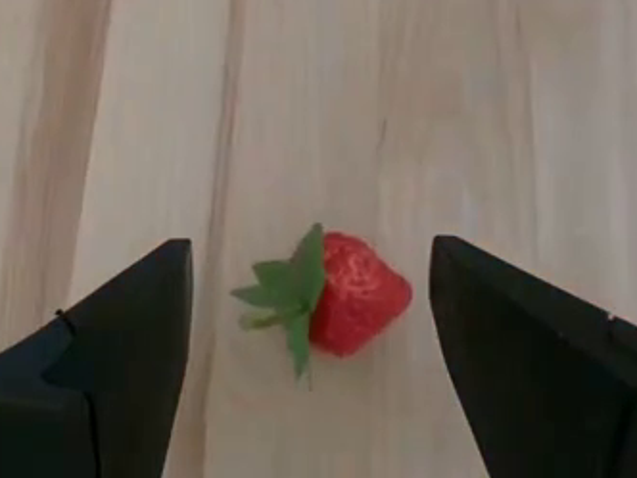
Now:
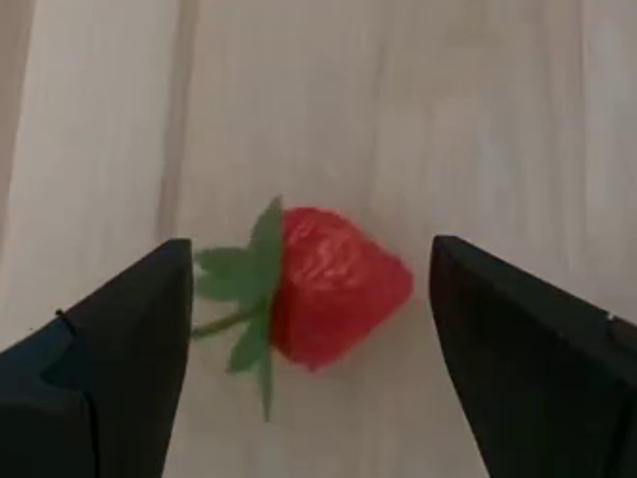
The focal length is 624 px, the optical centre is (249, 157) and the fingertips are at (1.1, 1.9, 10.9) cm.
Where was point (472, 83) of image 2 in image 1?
[452, 137]
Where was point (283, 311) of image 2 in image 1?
[321, 309]
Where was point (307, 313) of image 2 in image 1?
[338, 310]
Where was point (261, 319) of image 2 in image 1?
[304, 315]
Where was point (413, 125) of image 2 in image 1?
[408, 169]
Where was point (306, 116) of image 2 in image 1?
[326, 158]
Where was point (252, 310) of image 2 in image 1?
[296, 308]
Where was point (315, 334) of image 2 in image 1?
[343, 329]
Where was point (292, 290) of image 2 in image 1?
[329, 292]
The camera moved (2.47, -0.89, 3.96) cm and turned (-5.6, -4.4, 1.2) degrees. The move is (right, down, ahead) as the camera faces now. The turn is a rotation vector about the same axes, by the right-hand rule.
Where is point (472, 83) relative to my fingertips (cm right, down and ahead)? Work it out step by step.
Same point in image 1: (452, 137)
Lens distortion: small
Corrected for the turn = (452, 137) rotated by (5.6, 4.4, -1.2) degrees = (507, 69)
Shift in x = 507 − 472 = 35 px
Pixels from centre = 507 − 249 = 258 px
Depth = (focal length × move right − pixels from centre × move ahead) ÷ shift = (624 × 2.47 − 258 × 3.96) ÷ 35 = (1541.28 − 1021.68) ÷ 35 = 519.6 ÷ 35 = 14.8 cm
Right of the camera = (x − centre x) × depth ÷ focal length = (472 − 249) × 14.8 ÷ 624 = 5.3 cm
Down from the camera = (y − centre y) × depth ÷ focal length = (83 − 157) × 14.8 ÷ 624 = -1.8 cm
From the fingertips = (right, down, depth) − fingertips = (5.3, -1.8, 14.8) − (1.1, 1.9, 10.9) = (4.2, -3.7, 3.9) cm
Between the fingers? no
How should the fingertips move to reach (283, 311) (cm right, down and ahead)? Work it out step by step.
Same point in image 1: (321, 309)
Lens distortion: small
Corrected for the turn = (321, 309) rotated by (5.6, 4.4, -1.2) degrees = (371, 245)
Shift in x = 371 − 283 = 88 px
Pixels from centre = 371 − 249 = 122 px
Depth = (focal length × move right − pixels from centre × move ahead) ÷ shift = (624 × 2.47 − 122 × 3.96) ÷ 88 = (1541.28 − 483.12) ÷ 88 = 1058.16 ÷ 88 = 12.0 cm
Right of the camera = (x − centre x) × depth ÷ focal length = (283 − 249) × 12.0 ÷ 624 = 0.7 cm
Down from the camera = (y − centre y) × depth ÷ focal length = (311 − 157) × 12.0 ÷ 624 = 3.0 cm
From the fingertips = (right, down, depth) − fingertips = (0.7, 3.0, 12.0) − (1.1, 1.9, 10.9) = (-0.4, 1.1, 1.1) cm
Between the fingers? maybe
